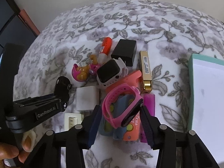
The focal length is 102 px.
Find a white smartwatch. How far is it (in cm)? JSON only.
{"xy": [110, 73], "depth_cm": 15.3}
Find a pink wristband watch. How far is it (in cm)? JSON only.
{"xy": [122, 106], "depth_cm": 14.1}
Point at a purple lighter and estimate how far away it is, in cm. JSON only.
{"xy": [149, 103], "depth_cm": 15.6}
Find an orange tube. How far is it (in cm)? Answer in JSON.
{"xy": [105, 47], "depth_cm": 21.7}
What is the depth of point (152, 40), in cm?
22.1
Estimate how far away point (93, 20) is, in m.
0.33
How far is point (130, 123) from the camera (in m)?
0.14
